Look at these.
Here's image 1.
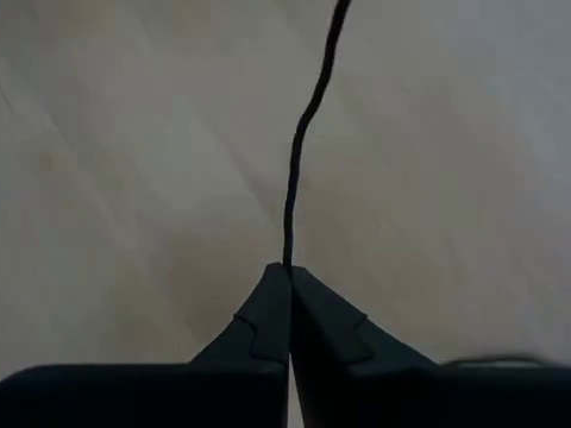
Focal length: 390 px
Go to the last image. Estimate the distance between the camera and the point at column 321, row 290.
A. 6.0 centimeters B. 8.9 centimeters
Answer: B
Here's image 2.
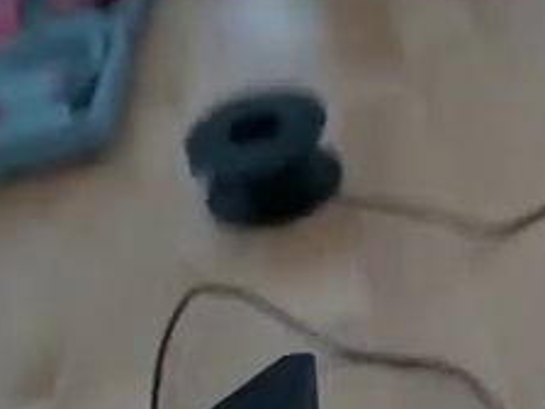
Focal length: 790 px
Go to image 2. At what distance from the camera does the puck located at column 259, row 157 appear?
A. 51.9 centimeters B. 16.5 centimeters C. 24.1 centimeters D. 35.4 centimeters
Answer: D
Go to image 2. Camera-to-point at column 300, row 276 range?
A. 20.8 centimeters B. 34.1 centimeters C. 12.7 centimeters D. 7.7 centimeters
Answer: B
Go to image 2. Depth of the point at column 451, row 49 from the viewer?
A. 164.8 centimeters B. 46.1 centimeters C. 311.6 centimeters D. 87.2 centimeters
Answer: B
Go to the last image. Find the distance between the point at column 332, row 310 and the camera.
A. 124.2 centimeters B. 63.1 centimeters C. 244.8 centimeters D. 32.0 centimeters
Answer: D
